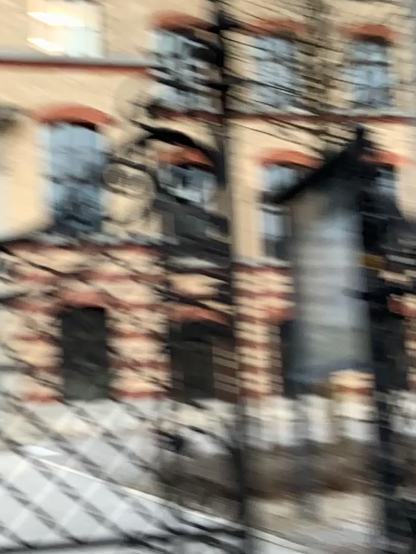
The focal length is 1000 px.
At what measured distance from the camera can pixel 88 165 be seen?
9.20 ft

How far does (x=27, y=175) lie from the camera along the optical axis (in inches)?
108

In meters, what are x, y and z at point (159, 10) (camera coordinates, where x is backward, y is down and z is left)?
(-2.90, -0.75, 0.14)

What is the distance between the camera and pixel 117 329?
2752mm

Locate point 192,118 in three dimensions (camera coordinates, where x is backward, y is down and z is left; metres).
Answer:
(-2.90, -0.45, 0.05)

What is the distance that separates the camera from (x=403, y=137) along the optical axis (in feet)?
12.1

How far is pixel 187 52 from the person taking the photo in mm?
2925

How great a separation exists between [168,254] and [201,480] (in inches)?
25.0

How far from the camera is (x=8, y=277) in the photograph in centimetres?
270

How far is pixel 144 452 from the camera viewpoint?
2.72 m

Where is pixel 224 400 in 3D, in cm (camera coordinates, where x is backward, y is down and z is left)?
(-281, 35, -5)

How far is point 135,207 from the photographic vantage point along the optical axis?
2820 millimetres

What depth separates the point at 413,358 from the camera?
3494 millimetres
